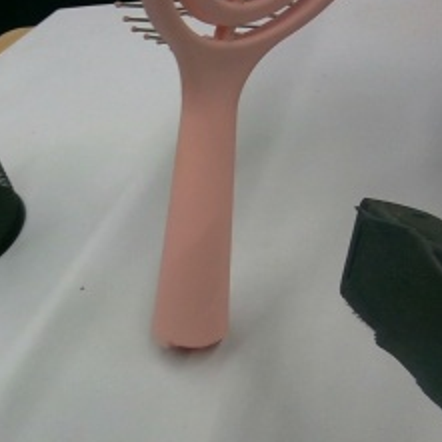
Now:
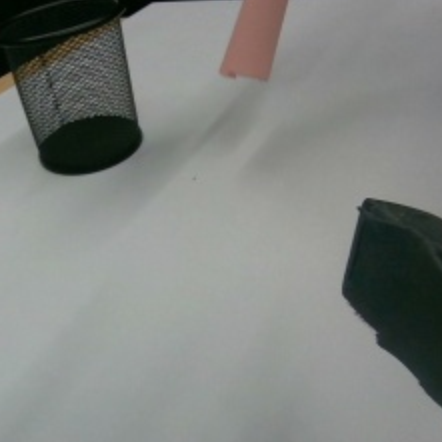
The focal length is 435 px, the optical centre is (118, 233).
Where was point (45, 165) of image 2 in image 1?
out of view
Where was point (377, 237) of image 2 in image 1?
on the gripper
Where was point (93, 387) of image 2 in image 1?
out of view
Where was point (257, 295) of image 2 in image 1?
out of view
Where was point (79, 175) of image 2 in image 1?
out of view
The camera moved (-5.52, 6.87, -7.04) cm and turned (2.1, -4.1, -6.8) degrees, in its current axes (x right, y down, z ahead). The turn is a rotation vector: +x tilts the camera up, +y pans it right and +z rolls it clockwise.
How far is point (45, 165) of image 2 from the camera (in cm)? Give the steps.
Same point in image 1: out of view, so can't triangulate
Depth by eye ≈ 32.9 cm
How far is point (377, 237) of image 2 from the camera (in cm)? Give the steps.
Same point in image 1: it moves with the camera, so can't triangulate
Depth by eye ≈ 8.3 cm
